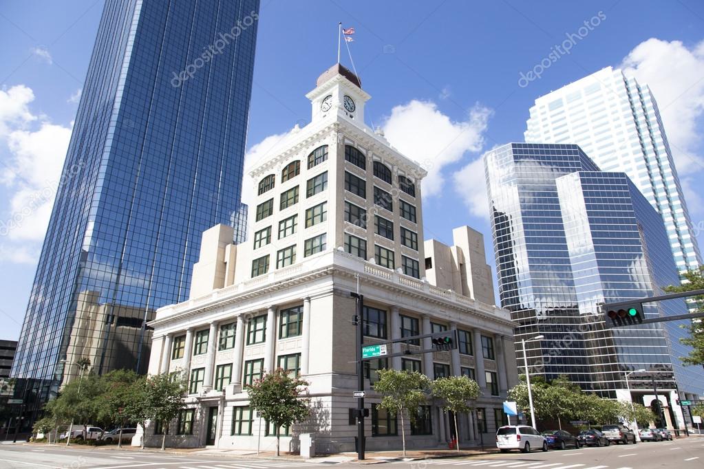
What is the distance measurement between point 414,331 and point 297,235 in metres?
14.2

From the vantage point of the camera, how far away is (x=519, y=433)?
3180 cm

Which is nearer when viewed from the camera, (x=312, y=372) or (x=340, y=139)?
(x=312, y=372)

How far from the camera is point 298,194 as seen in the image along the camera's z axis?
4794 centimetres

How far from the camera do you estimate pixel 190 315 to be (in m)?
48.1

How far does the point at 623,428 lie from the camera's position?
48875 mm

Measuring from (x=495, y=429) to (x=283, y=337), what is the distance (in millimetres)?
22824

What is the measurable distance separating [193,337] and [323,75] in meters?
33.1

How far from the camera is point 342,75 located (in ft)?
177

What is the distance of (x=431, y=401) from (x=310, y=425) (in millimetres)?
12365

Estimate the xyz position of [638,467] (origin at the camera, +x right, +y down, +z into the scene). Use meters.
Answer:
(11.58, 9.40, 19.16)

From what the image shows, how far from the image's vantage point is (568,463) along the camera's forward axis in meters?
21.4

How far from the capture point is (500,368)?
5062 centimetres

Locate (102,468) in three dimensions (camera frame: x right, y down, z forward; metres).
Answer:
(-9.88, 9.26, 18.77)

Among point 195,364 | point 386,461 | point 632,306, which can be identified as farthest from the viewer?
point 195,364

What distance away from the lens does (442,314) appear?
45156 mm

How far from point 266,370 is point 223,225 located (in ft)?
75.3

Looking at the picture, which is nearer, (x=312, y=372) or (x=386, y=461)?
(x=386, y=461)

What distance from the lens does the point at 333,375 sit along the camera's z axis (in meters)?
33.8

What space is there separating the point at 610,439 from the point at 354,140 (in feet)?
126

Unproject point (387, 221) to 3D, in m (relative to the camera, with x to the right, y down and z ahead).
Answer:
(3.61, -1.38, 48.84)

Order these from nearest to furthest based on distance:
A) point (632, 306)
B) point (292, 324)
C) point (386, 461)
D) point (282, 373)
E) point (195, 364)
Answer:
point (632, 306)
point (386, 461)
point (282, 373)
point (292, 324)
point (195, 364)

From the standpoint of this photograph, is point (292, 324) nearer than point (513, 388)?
Yes
